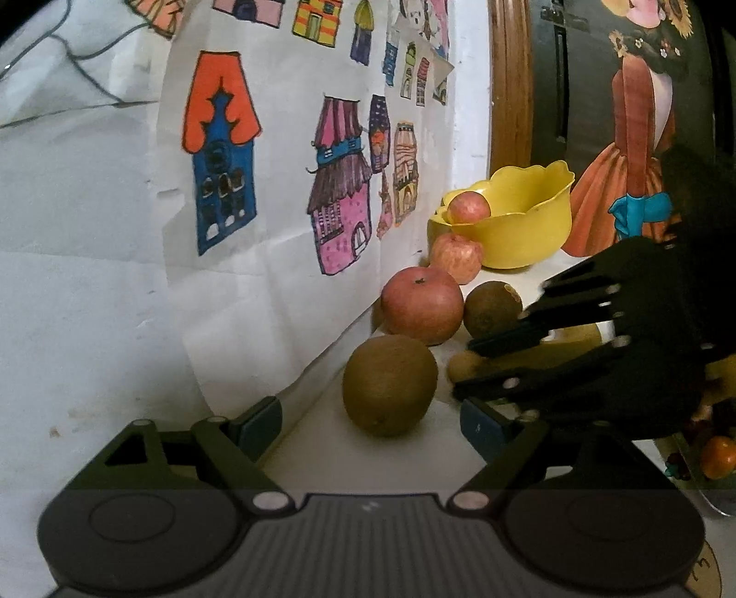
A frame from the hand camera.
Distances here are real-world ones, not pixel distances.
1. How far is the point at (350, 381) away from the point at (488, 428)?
8.7 cm
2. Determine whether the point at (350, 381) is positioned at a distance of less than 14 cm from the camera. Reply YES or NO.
NO
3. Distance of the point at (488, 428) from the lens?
12.3 cm
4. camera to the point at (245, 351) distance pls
13.9 cm
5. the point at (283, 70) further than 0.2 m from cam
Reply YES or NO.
NO
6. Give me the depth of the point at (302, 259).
17.7 cm
